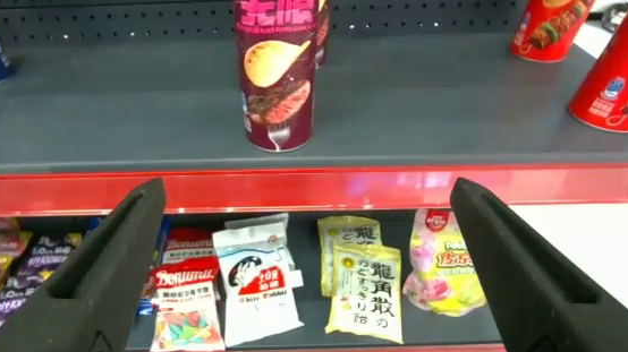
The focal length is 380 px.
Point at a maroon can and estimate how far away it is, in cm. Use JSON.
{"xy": [274, 22], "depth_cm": 26.3}
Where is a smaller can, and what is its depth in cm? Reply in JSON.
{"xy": [604, 105], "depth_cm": 35.7}
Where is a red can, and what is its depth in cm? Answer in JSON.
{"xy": [554, 17], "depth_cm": 43.9}
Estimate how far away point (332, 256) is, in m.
0.73
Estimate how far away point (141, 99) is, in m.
0.43
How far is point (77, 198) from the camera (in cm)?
33.9
